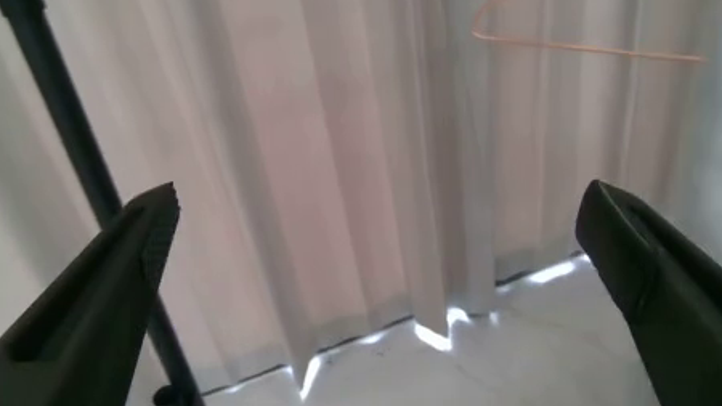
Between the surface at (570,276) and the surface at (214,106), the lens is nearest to the surface at (214,106).
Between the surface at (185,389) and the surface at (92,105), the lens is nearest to the surface at (185,389).
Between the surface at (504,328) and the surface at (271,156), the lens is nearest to the surface at (271,156).
